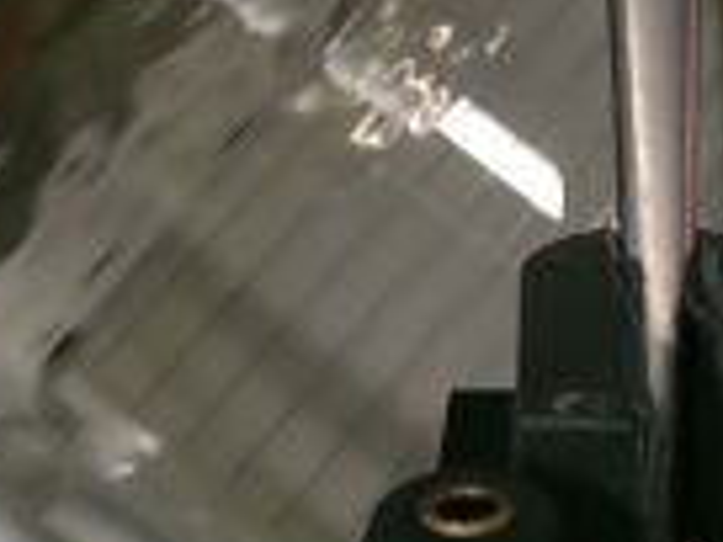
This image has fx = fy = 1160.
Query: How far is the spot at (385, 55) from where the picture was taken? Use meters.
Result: 0.210 m
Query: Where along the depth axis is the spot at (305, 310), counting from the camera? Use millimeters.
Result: 199 mm
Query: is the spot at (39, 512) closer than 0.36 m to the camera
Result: Yes
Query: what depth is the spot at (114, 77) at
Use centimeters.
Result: 21.6 cm
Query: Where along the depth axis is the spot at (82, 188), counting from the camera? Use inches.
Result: 8.3 in
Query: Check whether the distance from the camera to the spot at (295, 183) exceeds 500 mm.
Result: No
